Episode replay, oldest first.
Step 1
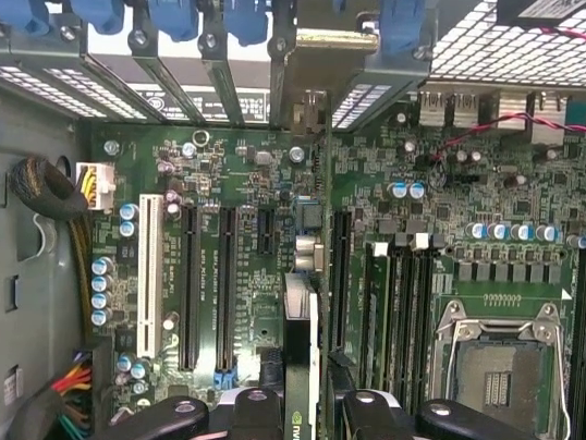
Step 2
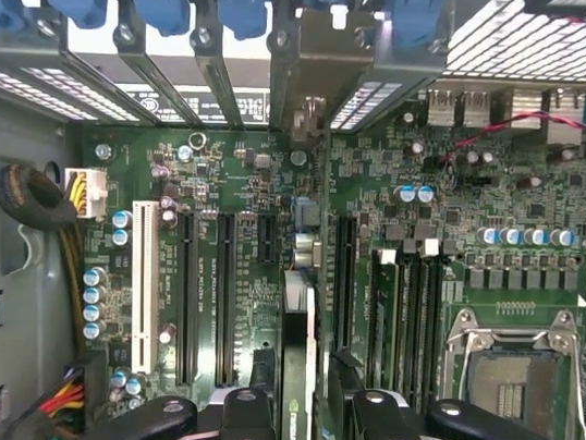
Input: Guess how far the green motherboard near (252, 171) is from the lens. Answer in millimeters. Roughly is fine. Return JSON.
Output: {"answer_mm": 223}
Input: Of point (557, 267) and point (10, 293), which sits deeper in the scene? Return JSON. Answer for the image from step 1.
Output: {"answer": "point (557, 267)"}
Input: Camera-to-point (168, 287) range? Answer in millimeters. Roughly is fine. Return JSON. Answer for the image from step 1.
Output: {"answer_mm": 232}
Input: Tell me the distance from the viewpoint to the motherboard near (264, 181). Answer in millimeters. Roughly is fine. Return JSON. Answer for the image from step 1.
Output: {"answer_mm": 235}
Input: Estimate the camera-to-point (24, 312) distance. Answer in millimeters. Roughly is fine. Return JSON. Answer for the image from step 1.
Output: {"answer_mm": 181}
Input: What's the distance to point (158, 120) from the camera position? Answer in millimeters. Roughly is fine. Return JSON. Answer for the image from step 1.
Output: {"answer_mm": 223}
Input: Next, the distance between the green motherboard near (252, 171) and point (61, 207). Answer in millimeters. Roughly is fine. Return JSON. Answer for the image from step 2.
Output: {"answer_mm": 91}
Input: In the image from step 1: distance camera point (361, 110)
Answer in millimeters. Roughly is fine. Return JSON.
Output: {"answer_mm": 182}
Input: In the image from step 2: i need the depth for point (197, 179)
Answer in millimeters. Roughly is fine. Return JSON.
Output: {"answer_mm": 221}
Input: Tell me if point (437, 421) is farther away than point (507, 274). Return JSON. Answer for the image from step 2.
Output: {"answer": false}
